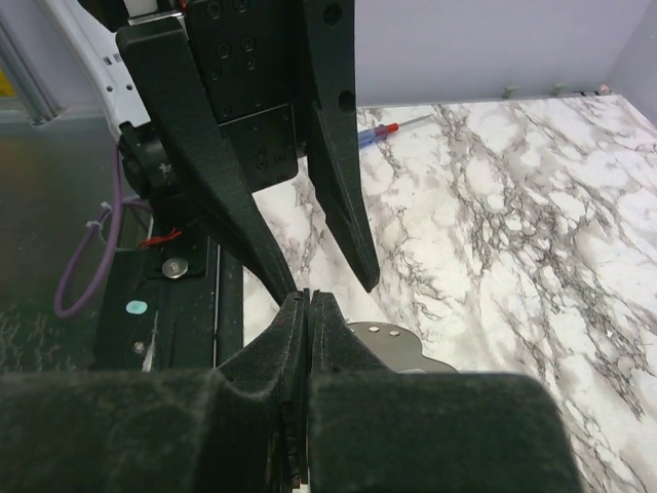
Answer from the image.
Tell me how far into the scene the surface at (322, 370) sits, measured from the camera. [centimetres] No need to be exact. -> 8 cm
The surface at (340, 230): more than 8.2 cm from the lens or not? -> yes
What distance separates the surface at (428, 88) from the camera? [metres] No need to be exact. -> 0.76 m
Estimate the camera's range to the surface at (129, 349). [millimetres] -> 416 mm
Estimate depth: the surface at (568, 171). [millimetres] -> 610 mm
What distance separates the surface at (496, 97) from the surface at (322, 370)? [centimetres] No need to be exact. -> 86 cm
